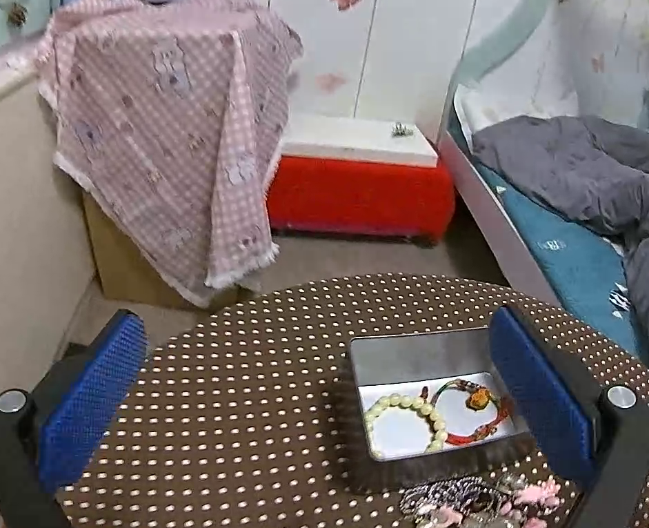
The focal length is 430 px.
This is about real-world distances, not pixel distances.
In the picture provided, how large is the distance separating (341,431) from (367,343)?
7.4cm

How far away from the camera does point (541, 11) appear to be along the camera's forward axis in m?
1.355

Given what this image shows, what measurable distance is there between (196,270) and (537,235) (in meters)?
0.924

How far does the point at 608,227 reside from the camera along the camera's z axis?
107.2 cm

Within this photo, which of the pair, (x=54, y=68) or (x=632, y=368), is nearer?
(x=632, y=368)

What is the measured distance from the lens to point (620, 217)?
103.1 centimetres

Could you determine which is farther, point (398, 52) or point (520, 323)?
point (398, 52)

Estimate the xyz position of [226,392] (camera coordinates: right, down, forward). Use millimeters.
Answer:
(-75, 102, 317)

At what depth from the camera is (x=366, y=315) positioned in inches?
15.77

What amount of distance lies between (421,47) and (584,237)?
3.134 feet

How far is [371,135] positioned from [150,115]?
2.891ft

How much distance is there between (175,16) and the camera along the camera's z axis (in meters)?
0.911

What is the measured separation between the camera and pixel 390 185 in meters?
1.468

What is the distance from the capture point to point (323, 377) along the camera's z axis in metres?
0.341

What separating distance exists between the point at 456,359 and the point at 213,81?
0.764 meters

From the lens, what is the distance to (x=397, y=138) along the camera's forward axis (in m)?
1.536

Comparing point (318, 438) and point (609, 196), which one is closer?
point (318, 438)

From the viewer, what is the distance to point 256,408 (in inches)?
12.21

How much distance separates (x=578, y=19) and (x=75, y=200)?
2.041 meters

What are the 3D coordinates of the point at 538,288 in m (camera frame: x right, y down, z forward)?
(0.546, 0.081, 1.000)

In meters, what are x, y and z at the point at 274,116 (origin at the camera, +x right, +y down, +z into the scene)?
(-0.160, -0.462, 1.289)

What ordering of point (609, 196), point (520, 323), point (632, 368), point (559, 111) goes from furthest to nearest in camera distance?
point (559, 111) → point (609, 196) → point (632, 368) → point (520, 323)

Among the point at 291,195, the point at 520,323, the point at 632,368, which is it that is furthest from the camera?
the point at 291,195
